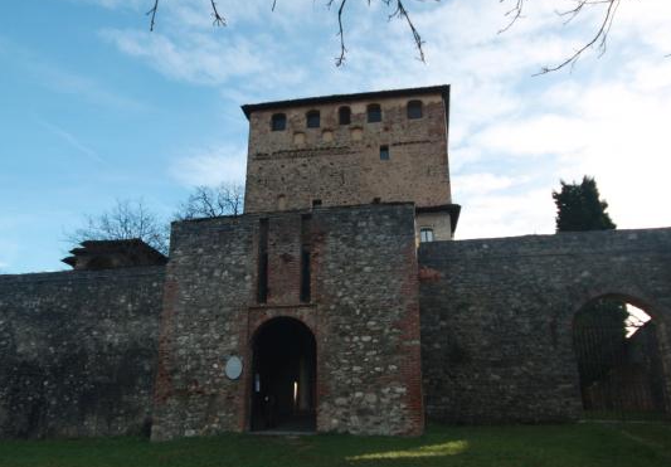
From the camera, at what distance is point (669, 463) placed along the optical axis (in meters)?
7.40

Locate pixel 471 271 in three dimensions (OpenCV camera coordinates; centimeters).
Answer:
(393, 111, 1354)

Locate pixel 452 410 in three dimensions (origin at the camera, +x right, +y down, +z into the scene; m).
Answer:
(3.13, 4.75, 12.27)

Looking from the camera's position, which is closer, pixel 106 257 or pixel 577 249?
pixel 577 249

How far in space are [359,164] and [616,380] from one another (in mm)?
15998

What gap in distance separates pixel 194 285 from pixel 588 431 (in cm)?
1000

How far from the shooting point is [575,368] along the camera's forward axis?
11909 millimetres

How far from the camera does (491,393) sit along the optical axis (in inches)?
481

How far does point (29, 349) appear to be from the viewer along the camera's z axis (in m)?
14.1

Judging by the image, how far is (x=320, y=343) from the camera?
1098 centimetres

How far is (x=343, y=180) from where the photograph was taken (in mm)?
25079

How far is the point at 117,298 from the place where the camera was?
1405 cm

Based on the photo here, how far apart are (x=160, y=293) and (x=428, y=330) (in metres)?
7.85

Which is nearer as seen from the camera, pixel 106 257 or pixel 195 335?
pixel 195 335

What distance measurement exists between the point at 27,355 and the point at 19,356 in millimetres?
254

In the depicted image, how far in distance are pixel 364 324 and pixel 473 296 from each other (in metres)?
3.99

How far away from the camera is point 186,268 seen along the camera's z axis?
1238cm

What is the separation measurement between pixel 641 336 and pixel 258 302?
1274 cm

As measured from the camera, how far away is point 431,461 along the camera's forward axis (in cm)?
782

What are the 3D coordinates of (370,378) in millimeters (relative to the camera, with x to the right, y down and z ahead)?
(800, 3286, 10471)

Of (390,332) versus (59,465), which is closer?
(59,465)

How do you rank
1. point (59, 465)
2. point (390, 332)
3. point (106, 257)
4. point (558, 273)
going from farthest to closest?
1. point (106, 257)
2. point (558, 273)
3. point (390, 332)
4. point (59, 465)

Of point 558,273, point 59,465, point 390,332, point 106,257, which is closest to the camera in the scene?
point 59,465
